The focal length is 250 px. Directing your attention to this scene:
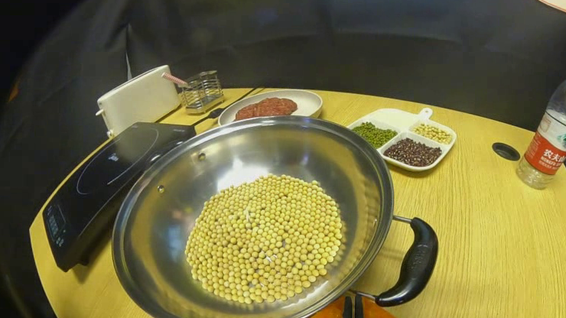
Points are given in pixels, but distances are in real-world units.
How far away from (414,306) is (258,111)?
17.40 inches

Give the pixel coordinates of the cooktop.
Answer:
(108, 185)

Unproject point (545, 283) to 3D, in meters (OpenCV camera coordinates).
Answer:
(0.256, 0.135, 0.104)

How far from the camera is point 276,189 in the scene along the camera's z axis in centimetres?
28.5

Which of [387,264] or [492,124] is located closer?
[387,264]

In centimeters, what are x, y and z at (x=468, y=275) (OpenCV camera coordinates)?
(16.7, 12.1, 15.4)

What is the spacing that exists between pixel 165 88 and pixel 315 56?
0.420 metres

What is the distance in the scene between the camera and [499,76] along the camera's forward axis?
35.5 cm

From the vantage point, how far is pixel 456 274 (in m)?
0.160

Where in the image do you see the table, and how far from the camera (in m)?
(513, 284), 0.124 m

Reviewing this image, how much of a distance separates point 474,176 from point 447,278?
190mm

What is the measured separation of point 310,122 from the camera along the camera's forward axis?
286 mm

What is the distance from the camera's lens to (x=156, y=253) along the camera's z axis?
22.1cm

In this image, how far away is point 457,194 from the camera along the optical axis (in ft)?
0.808

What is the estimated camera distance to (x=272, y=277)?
19.5 cm

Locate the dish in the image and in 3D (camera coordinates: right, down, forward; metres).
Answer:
(406,139), at (0.189, -0.040, 0.348)

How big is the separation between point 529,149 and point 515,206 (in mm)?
110

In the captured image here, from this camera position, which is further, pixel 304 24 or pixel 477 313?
pixel 304 24

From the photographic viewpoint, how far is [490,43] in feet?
1.090

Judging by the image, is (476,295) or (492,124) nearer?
(476,295)
